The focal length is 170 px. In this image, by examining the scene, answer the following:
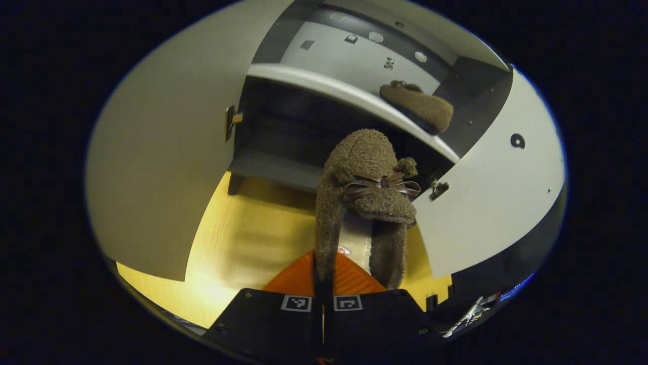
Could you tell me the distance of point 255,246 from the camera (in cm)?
29.9

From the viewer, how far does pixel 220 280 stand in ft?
0.741

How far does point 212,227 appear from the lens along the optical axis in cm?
28.0

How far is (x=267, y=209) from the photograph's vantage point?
1.185 ft

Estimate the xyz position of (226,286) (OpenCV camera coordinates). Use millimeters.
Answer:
(-202, 238, 224)

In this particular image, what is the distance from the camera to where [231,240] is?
28.6 centimetres

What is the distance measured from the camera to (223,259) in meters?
0.256

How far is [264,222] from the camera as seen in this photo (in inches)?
13.35

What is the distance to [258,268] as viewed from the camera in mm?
274

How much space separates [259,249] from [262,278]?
0.234ft

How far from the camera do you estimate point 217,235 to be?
27.6 cm

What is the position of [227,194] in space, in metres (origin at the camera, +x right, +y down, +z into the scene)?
(-0.229, 0.025, 0.331)

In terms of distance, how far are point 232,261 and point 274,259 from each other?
0.093m

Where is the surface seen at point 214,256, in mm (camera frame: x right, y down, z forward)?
(-230, 170, 249)
